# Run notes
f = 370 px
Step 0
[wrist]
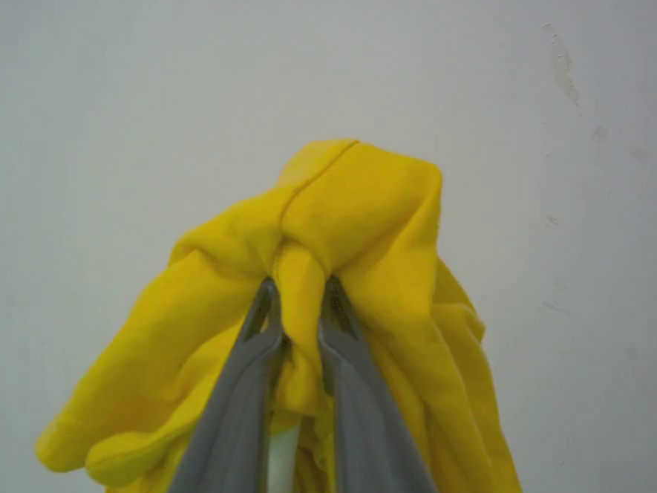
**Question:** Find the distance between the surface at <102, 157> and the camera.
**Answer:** 40.5 centimetres

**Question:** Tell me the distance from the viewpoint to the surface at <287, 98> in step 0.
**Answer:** 38.2 centimetres

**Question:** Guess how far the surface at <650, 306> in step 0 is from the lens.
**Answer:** 38.6 centimetres

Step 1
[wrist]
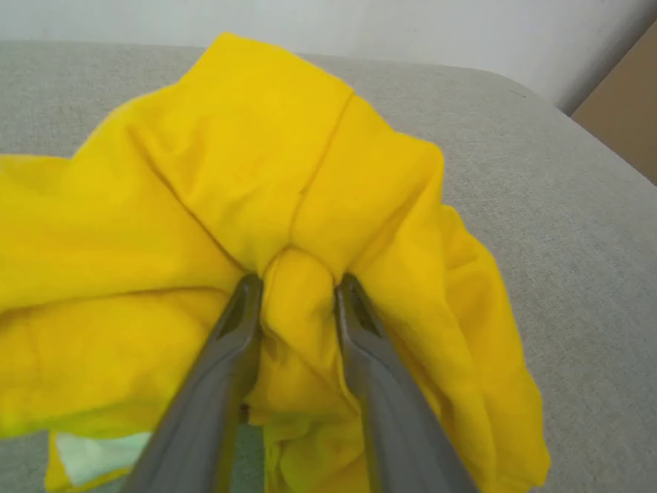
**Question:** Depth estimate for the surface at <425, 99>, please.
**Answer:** 33.3 centimetres

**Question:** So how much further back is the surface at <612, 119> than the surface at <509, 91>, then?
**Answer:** 38.1 centimetres

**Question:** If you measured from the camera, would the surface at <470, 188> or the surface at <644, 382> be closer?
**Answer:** the surface at <644, 382>

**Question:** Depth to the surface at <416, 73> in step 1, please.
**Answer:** 38.3 centimetres

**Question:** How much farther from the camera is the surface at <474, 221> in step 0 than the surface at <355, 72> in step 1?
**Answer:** 5.8 centimetres

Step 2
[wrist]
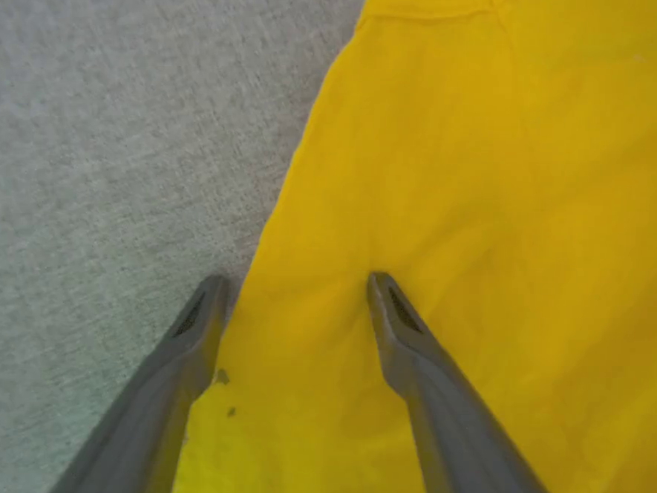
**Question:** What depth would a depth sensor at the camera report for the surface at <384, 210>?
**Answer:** 9.9 centimetres

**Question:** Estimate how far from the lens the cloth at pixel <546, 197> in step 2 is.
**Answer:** 11.0 centimetres

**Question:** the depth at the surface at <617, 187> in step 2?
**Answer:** 11.3 centimetres

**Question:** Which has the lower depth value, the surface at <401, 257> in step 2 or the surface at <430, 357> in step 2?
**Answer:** the surface at <430, 357> in step 2

